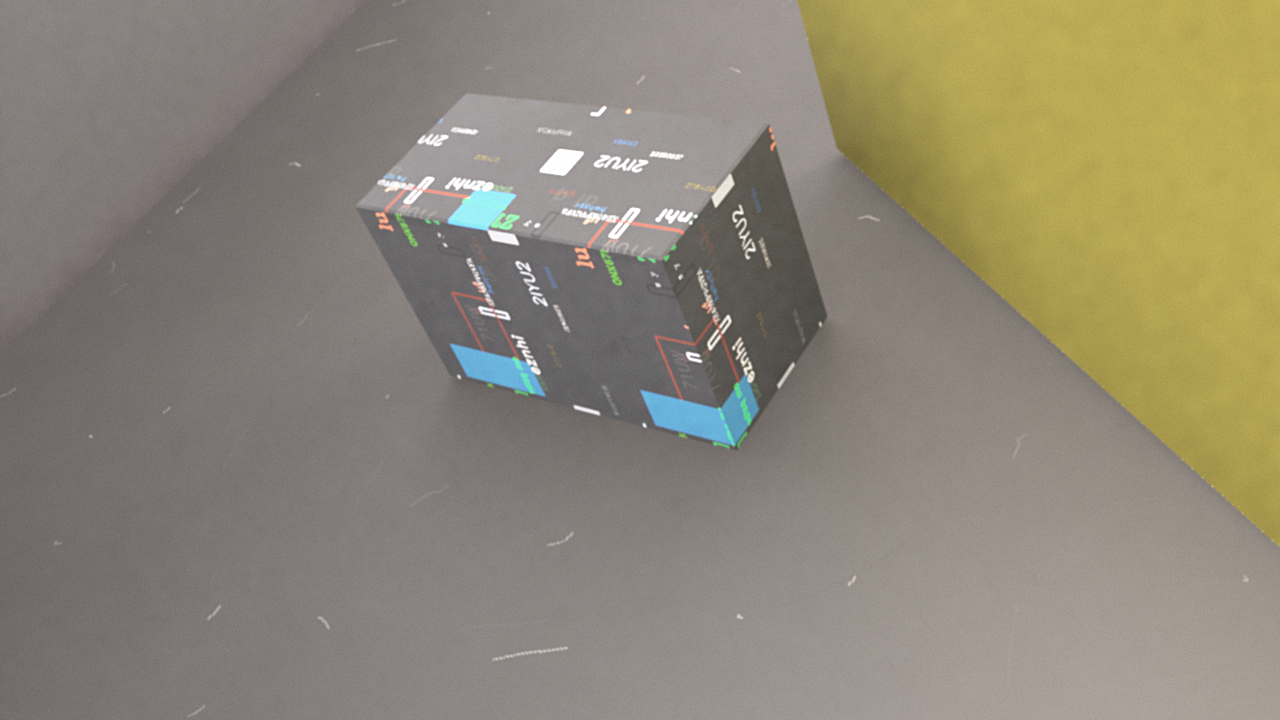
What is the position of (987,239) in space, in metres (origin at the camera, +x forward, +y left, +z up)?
(0.425, -0.105, 0.037)

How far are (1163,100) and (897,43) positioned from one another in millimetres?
132

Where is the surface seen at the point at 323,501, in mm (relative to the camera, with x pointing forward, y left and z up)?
(472, 106, -48)

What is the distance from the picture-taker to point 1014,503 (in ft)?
1.255

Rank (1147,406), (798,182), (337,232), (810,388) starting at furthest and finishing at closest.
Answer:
(337,232) > (798,182) > (810,388) > (1147,406)

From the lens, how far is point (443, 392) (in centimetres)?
49.4

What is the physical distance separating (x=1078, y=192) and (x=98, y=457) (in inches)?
14.56

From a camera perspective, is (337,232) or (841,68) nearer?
(841,68)

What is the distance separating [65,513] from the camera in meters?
0.512

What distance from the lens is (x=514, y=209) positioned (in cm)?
41.7

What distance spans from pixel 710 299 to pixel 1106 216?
0.366 ft

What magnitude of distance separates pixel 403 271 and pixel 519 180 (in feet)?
0.194

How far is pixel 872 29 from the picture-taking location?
428 mm

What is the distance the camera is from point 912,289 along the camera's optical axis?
17.98 inches

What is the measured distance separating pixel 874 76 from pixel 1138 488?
0.155 meters

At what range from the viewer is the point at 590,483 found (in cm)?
43.9

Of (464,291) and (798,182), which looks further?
(798,182)

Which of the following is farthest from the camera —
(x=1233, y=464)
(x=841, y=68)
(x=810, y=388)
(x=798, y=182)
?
(x=798, y=182)

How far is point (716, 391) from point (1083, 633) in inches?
4.86

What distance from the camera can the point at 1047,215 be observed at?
376mm

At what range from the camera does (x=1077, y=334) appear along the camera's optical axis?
0.397 metres

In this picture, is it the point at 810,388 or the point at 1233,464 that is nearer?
the point at 1233,464

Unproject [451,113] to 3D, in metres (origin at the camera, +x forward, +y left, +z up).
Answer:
(0.470, 0.063, 0.083)
